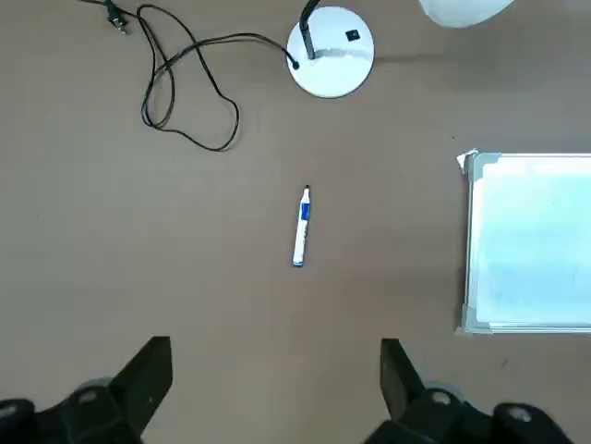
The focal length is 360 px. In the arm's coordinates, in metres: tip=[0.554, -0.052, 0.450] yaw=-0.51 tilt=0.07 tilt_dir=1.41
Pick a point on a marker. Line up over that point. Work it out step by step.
Marker: at (301, 227)
Spot straight below the gripper: (302, 240)
Gap right in the picture ≈ -0.001 m
Gap up in the picture ≈ 0.022 m
Picture right, in the arm's axes = (cos(yaw), sin(yaw)) = (cos(-0.51), sin(-0.51)) = (0.873, -0.488)
Picture up, in the arm's axes = (-sin(yaw), cos(yaw)) = (0.488, 0.873)
Move = gap right * picture right + gap up * picture up = -0.001 * (0.873, -0.488) + 0.022 * (0.488, 0.873) = (0.010, 0.020) m
New position = tip + move = (0.554, -0.052) + (0.010, 0.020) = (0.564, -0.032) m
Length of the move = sqrt(0.010^2 + 0.020^2) = 0.022 m
Lined up before the move (within 0.02 m)? 0.022 >= 0.02, so no
